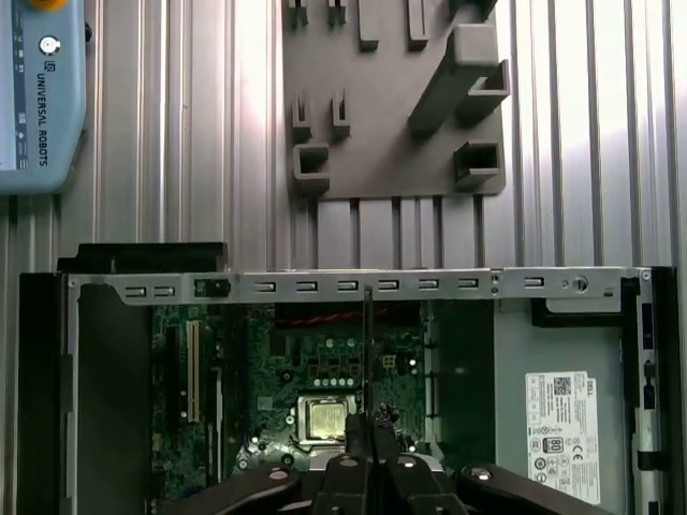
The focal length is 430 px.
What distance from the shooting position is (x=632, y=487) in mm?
244

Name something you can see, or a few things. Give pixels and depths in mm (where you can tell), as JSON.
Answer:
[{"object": "ram", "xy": [366, 343]}, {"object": "green motherboard", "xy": [268, 376], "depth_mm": 381}, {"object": "pendant", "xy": [38, 97], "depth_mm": 358}]

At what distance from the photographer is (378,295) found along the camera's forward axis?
0.754 feet

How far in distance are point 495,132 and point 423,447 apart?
30.1cm

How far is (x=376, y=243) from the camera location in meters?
0.401

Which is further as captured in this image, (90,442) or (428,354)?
(428,354)

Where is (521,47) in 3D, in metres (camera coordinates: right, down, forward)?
(0.177, -0.213, 0.415)

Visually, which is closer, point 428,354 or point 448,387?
point 448,387

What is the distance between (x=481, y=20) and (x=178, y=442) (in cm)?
48.3

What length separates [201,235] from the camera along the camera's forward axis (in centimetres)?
39.4

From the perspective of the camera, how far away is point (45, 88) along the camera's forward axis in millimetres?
358

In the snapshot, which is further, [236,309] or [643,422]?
[236,309]

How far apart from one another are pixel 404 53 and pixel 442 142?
9.2cm

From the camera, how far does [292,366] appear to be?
0.381 metres

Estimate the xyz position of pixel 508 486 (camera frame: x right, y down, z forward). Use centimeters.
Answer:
(4.0, 5.4, 10.1)

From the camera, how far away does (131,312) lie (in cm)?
34.6

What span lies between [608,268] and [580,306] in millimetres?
26

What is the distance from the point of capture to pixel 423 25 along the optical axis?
39.4 cm
